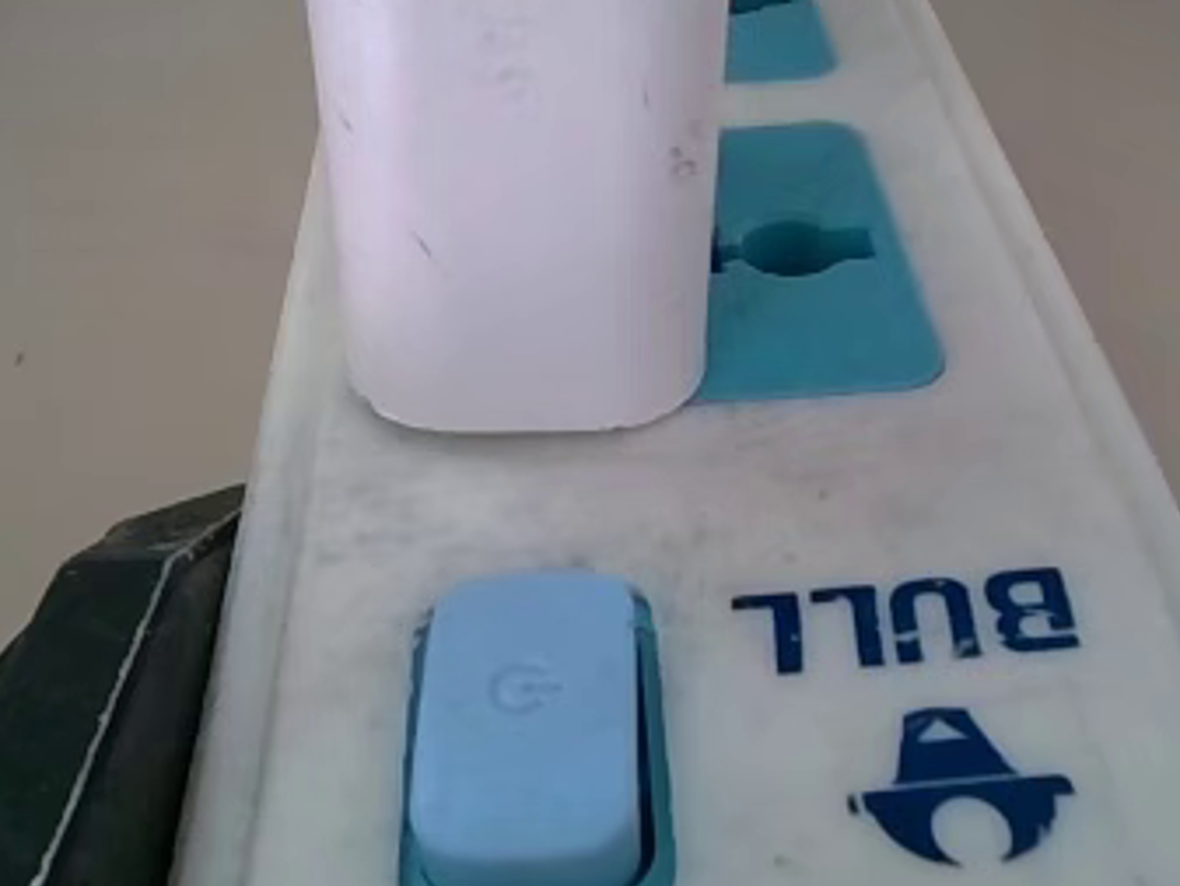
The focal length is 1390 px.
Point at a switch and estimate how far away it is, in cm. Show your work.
Position in the image: (523, 733)
Endpoints: (411, 742), (639, 742)
Apparent size = 639 − 411 = 228 px
True size ≈ 1.1 cm
Depth = focal length × true size ÷ apparent size = 1390 × 1.1 ÷ 228 = 6.7 cm
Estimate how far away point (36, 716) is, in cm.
6.8
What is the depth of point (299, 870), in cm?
6.6
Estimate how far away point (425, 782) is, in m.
0.066
